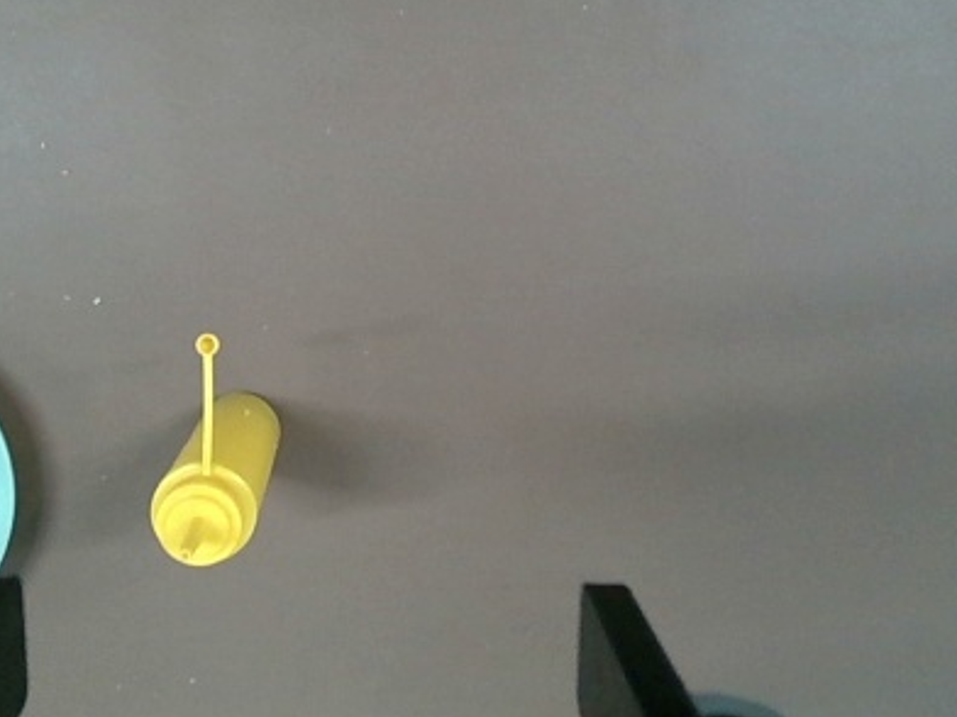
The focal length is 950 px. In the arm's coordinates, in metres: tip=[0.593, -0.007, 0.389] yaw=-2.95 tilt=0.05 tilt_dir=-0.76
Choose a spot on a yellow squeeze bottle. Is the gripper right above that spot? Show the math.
Yellow squeeze bottle: at (208, 498)
Where the gripper would land: (370, 314)
Offset right in the picture ≈ -0.068 m
Offset up in the picture ≈ -0.061 m
Picture right, in the arm's axes = (cos(yaw), sin(yaw)) = (cos(-2.95), sin(-2.95)) = (-0.982, -0.190)
Picture up, in the arm's axes = (-sin(yaw), cos(yaw)) = (0.190, -0.982)
Move = offset right * picture right + offset up * picture up = -0.068 * (-0.982, -0.190) + (-0.061) * (0.190, -0.982) = (0.055, 0.073) m
Target = tip + move = (0.593, -0.007) + (0.055, 0.073) = (0.648, 0.066) m
Length of the move = sqrt(0.055^2 + 0.073^2) = 0.091 m
Lined up (within 0.02 m)? 0.091 >= 0.02, so no
